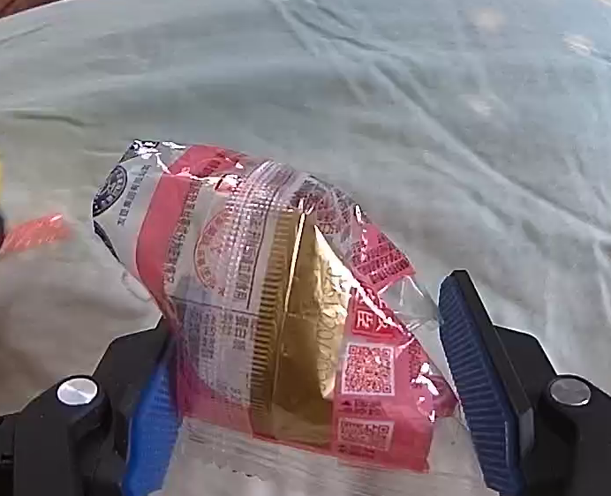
> From the camera's point of view, how much farther is the bedspread at 501,115 than point 95,385, in inches?
Around 4.4 inches, I think.
> Give the 3D distance separating the snack wrapper at 290,291 and the bedspread at 501,115. In inches, please.
Close to 5.2 inches.
> camera to the snack wrapper at 290,291 distance pls
In inches, please.
About 3.9 inches.
> How far away from the viewer does point 18,222 sit, in inches?
Looks like 8.3 inches.
